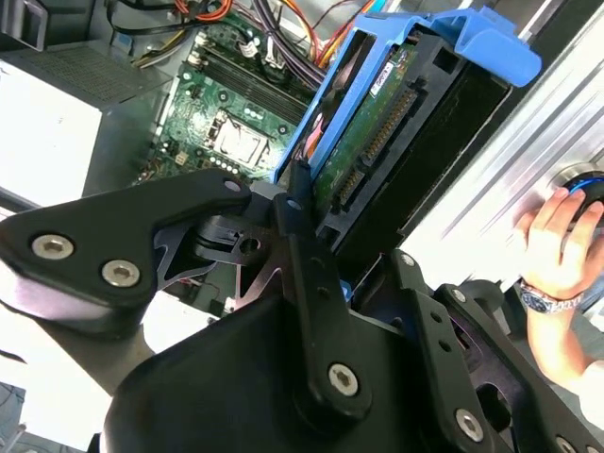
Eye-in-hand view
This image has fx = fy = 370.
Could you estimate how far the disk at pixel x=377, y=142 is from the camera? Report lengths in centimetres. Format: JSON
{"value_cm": 10.8}

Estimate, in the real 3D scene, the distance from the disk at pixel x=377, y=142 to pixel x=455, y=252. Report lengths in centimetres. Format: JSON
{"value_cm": 45.2}

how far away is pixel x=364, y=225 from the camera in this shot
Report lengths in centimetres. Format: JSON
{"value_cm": 11.9}

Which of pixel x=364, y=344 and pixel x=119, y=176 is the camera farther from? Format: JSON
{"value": "pixel x=119, y=176"}

